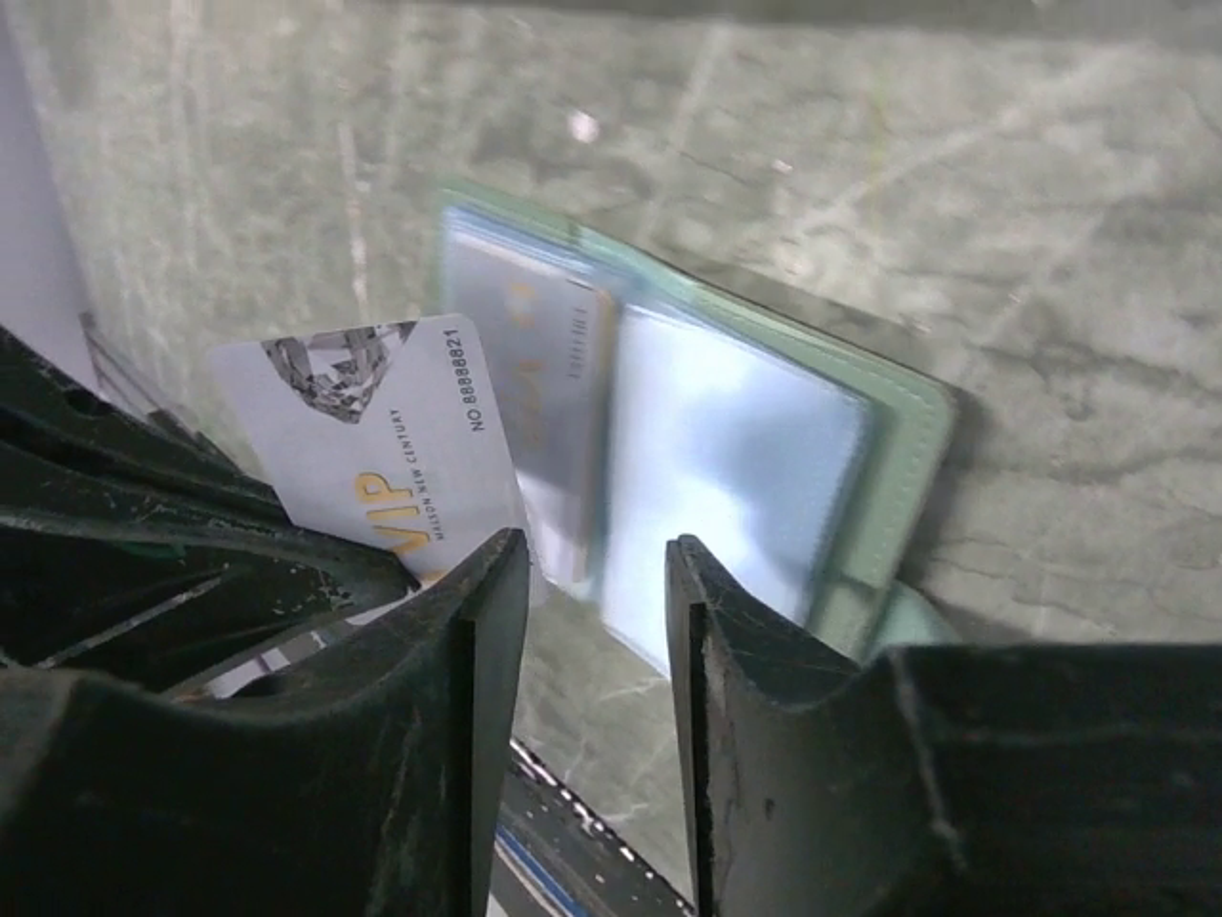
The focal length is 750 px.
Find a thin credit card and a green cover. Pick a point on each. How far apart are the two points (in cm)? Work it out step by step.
Thin credit card: at (375, 430), depth ≈ 15.9 cm
Green cover: at (913, 405), depth ≈ 13.6 cm
Offset in the image plane ≈ 10.5 cm
Depth offset = 15.9 - 13.6 = 2.3 cm
Straight-line distance = √(offset in the image plane² + depth offset²) = √(10.5² + 2.3²) = 10.7 cm
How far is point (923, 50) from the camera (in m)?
0.12
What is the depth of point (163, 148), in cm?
38.8
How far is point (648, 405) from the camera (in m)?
0.17
